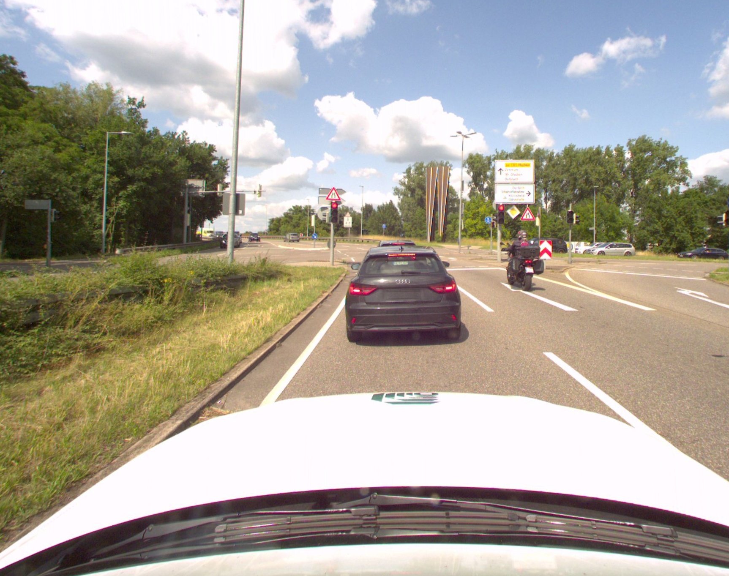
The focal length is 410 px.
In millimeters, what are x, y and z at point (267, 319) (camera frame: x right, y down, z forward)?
(-1654, 505, 7460)

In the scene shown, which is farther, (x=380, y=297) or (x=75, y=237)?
(x=75, y=237)

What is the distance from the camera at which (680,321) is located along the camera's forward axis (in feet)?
23.1

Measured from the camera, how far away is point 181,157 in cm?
4202

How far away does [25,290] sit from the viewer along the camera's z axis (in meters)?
4.76

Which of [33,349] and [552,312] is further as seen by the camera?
[552,312]

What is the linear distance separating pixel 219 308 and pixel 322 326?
214 centimetres

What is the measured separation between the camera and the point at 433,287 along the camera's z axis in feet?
18.9

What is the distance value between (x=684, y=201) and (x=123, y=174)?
88.9 m

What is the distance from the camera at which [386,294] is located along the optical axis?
19.9 ft

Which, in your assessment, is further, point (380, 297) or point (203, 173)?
point (203, 173)

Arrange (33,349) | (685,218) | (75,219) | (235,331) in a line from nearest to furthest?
(33,349)
(235,331)
(75,219)
(685,218)

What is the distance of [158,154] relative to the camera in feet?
107

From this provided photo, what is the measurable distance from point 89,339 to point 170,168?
135 feet

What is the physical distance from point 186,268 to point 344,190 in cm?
1445

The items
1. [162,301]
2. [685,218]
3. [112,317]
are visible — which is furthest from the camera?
[685,218]

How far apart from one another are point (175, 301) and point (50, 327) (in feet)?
7.53

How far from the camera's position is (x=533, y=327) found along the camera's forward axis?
6.77m

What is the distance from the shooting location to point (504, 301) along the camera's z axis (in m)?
9.49

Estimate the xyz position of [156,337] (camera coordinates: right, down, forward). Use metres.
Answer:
(-2.69, 0.60, 5.76)

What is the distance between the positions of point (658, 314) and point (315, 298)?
289 inches

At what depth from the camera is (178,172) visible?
3464cm

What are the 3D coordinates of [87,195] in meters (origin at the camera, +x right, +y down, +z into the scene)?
(-25.18, -8.60, 39.26)
